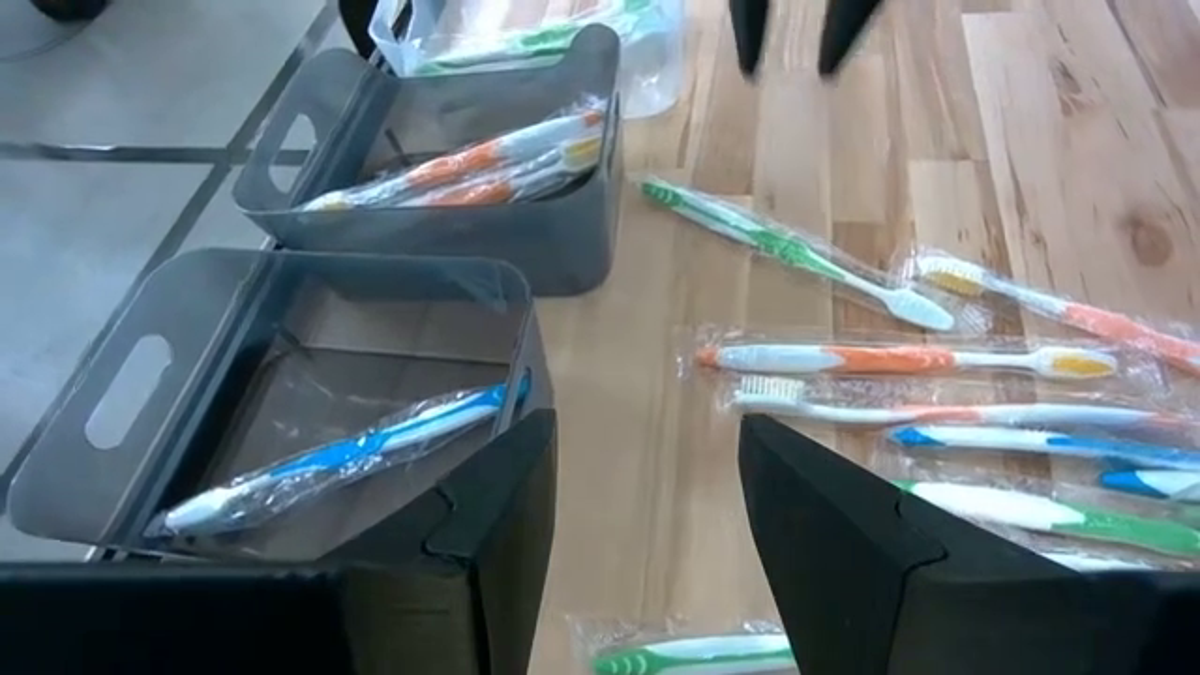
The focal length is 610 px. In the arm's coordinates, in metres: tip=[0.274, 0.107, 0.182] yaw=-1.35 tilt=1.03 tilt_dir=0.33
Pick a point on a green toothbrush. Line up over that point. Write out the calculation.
Green toothbrush: at (977, 503)
Where the gripper would land: (712, 648)
Error right in the image ≈ 0.114 m
Error up in the image ≈ 0.048 m
Image right, in the arm's axes = (cos(yaw), sin(yaw)) = (cos(-1.35), sin(-1.35)) = (0.219, -0.976)
Image up, in the arm's axes = (-sin(yaw), cos(yaw)) = (0.976, 0.219)
Move = error right · image right + error up · image up = 0.114 · (0.219, -0.976) + 0.048 · (0.976, 0.219) = (0.072, -0.101) m
Target = tip + move = (0.274, 0.107) + (0.072, -0.101) = (0.346, 0.006) m
Length of the move = √(0.072² + (-0.101)²) = 0.124 m
Lined up already (within 0.02 m)? 0.124 ≥ 0.02, so no
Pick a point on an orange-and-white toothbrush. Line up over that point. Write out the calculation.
Orange-and-white toothbrush: at (784, 359)
Where the gripper would land: (712, 648)
Error right in the image ≈ 0.050 m
Error up in the image ≈ 0.127 m
Image right, in the arm's axes = (cos(yaw), sin(yaw)) = (cos(-1.35), sin(-1.35)) = (0.219, -0.976)
Image up, in the arm's axes = (-sin(yaw), cos(yaw)) = (0.976, 0.219)
Move = error right · image right + error up · image up = 0.050 · (0.219, -0.976) + 0.127 · (0.976, 0.219) = (0.135, -0.021) m
Target = tip + move = (0.274, 0.107) + (0.135, -0.021) = (0.409, 0.086) m
Length of the move = √(0.135² + (-0.021)²) = 0.137 m
Lined up already (within 0.02 m)? 0.137 ≥ 0.02, so no
